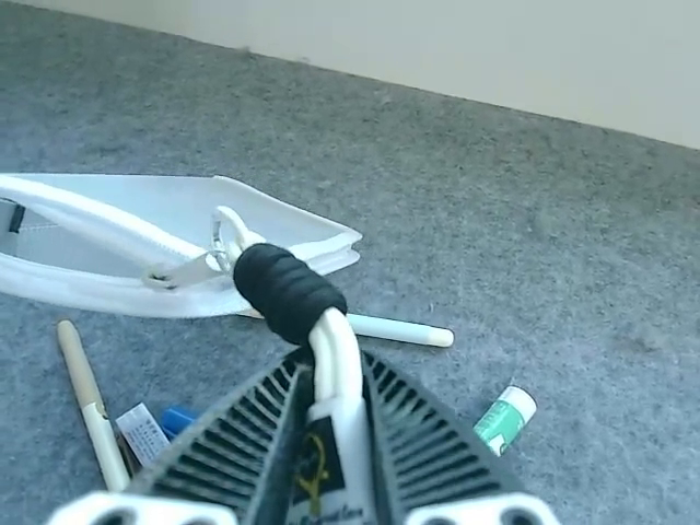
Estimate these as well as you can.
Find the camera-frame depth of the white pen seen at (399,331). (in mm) Around 310 millimetres
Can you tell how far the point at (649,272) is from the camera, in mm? Around 363 millimetres
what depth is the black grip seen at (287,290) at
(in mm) Around 123 millimetres
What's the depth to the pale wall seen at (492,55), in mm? Around 462 millimetres
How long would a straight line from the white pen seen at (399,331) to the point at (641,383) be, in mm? Around 152 millimetres
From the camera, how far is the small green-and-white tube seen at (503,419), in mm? Around 266 millimetres
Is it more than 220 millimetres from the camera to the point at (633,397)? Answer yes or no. Yes
